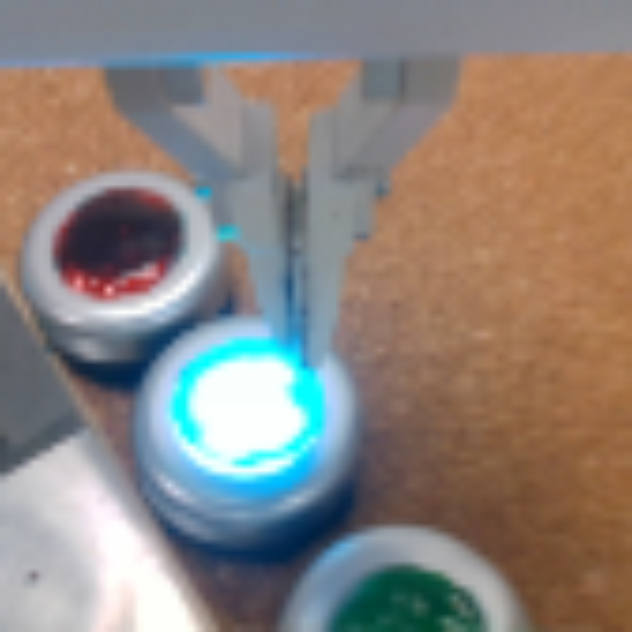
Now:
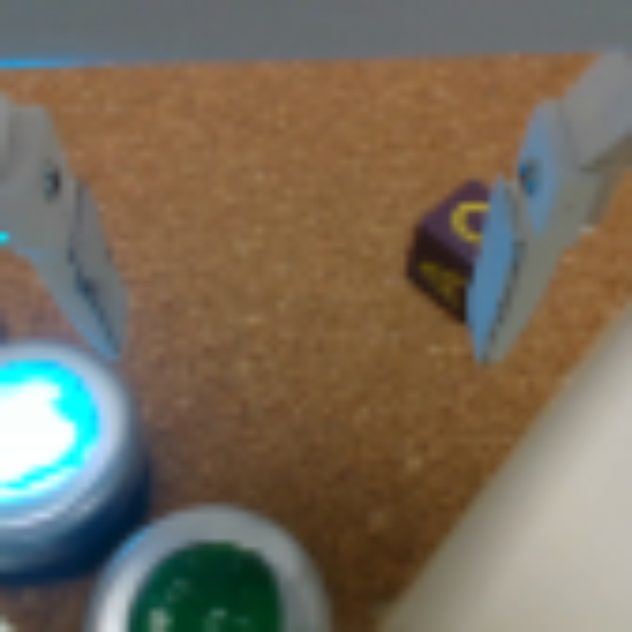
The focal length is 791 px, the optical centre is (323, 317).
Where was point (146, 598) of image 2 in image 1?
[347, 614]
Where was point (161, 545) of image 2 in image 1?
[365, 559]
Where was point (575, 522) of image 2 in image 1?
out of view
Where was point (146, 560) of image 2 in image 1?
[349, 573]
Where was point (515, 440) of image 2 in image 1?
out of view
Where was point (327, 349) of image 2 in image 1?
[560, 381]
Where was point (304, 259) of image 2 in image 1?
[548, 278]
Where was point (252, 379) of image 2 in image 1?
[473, 398]
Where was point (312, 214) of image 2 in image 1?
[563, 230]
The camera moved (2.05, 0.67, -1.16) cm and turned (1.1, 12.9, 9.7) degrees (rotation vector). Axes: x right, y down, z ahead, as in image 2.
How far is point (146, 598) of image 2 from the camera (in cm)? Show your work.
Same point in image 1: (347, 614)
Lens distortion: small
Without the rotation = (347, 614) rotated by (-1.1, -12.9, -9.7) degrees = (220, 642)
Shift in x = 220 - 146 = 74 px
Pixels from centre = 220 - 323 = -103 px
Depth = (focal length * move right - pixels from centre * move ahead) / shift = (791 * 2.05 - (-103) * (-1.16)) / 74 = (1621.55 - 119.48) / 74 = 1502.07 / 74 = 20.3 cm
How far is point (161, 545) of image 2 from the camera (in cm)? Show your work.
Same point in image 1: (365, 559)
Lens distortion: small
Without the rotation = (365, 559) rotated by (-1.1, -12.9, -9.7) degrees = (229, 582)
Shift in x = 229 - 161 = 68 px
Pixels from centre = 229 - 323 = -94 px
Depth = (focal length * move right - pixels from centre * move ahead) / shift = (791 * 2.05 - (-94) * (-1.16)) / 68 = (1621.55 - 109.04) / 68 = 1512.51 / 68 = 22.2 cm
